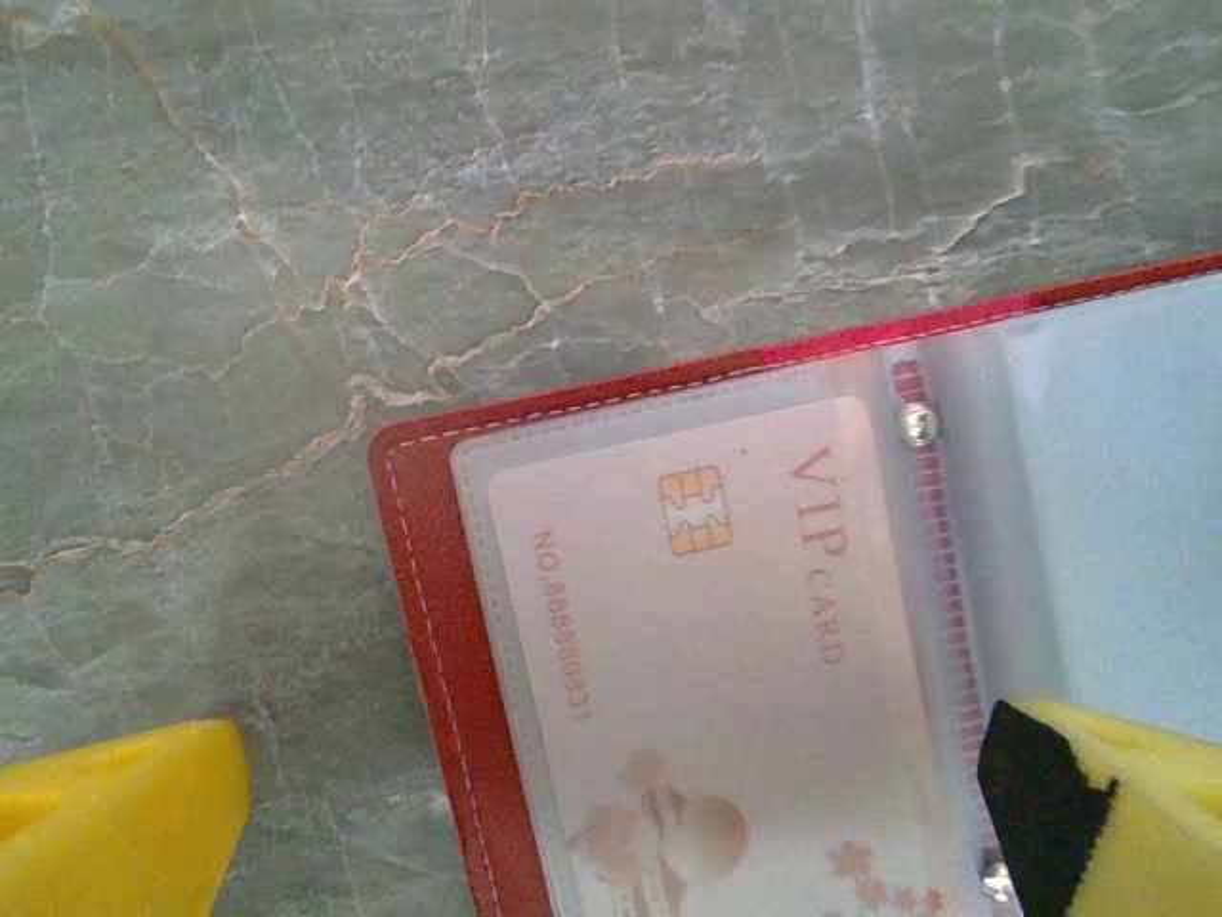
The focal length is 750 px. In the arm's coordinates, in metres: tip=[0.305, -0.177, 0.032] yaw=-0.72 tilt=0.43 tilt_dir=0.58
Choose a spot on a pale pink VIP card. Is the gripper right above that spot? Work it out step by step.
Pale pink VIP card: at (747, 650)
Spot straight below the gripper: (602, 707)
Offset right in the picture ~ 0.020 m
Offset up in the picture ~ 0.007 m
Picture right, in the arm's axes = (cos(yaw), sin(yaw)) = (cos(-0.72), sin(-0.72)) = (0.752, -0.659)
Picture up, in the arm's axes = (-sin(yaw), cos(yaw)) = (0.659, 0.752)
Move = offset right * picture right + offset up * picture up = 0.020 * (0.752, -0.659) + 0.007 * (0.659, 0.752) = (0.020, -0.008) m
New position = tip + move = (0.305, -0.177) + (0.020, -0.008) = (0.325, -0.185) m
Distance to move = sqrt(0.020**2 + (-0.008)**2) = 0.022 m
Lined up (within 0.02 m)? 0.022 >= 0.02, so no
